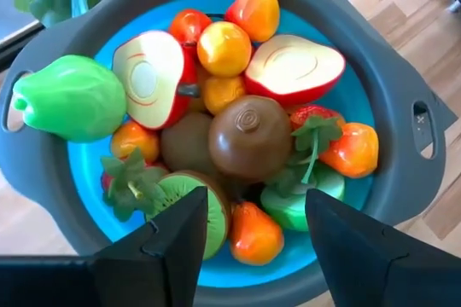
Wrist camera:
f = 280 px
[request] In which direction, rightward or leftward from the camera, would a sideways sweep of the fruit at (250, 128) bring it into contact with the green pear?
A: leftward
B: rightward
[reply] A: leftward
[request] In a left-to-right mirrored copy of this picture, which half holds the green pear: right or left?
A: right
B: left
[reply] A: right
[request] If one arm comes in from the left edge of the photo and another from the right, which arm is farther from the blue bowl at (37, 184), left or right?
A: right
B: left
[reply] A: right
